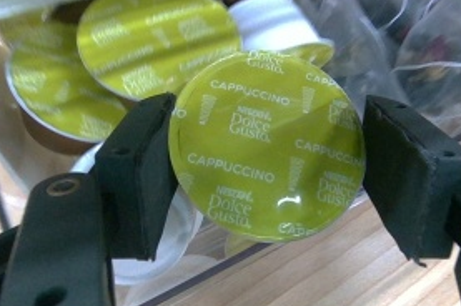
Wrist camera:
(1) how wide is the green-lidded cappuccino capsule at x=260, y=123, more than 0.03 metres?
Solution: yes
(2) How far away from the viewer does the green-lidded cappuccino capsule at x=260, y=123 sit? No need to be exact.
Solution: ~3 inches
